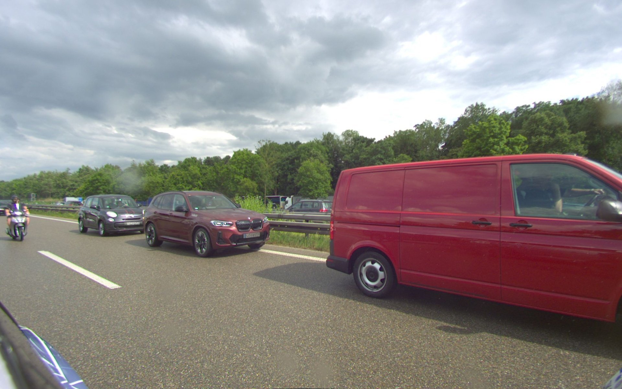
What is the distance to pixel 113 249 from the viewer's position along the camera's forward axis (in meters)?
9.79

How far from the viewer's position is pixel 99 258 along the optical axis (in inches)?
322

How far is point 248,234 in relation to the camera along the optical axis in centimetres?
795

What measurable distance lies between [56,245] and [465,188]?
12175 millimetres

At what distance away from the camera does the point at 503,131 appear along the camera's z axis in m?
31.2

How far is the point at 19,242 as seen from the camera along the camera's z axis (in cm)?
1162

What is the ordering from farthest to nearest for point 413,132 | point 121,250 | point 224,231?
point 413,132, point 121,250, point 224,231

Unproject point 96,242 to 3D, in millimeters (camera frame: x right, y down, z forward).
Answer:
(-7323, 1668, 11302)

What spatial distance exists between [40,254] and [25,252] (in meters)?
0.71

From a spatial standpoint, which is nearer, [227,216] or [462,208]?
[462,208]

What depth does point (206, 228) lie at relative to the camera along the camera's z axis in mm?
7755

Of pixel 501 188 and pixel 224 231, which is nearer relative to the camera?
pixel 501 188

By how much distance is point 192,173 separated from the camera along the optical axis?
2840 inches

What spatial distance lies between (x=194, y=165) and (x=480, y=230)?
80268mm

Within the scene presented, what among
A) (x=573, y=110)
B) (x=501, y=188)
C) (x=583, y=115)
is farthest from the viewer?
(x=573, y=110)

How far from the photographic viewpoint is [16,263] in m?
7.60

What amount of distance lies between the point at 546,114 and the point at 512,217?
55.5m

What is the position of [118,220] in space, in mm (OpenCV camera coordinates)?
(-7322, 1035, 12580)

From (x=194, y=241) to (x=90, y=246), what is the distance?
4635mm

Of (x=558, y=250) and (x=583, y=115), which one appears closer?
(x=558, y=250)

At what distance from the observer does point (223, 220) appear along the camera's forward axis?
7759mm

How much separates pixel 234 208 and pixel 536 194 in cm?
779

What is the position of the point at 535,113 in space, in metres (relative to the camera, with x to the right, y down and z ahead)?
(40.26, -13.54, 56.70)
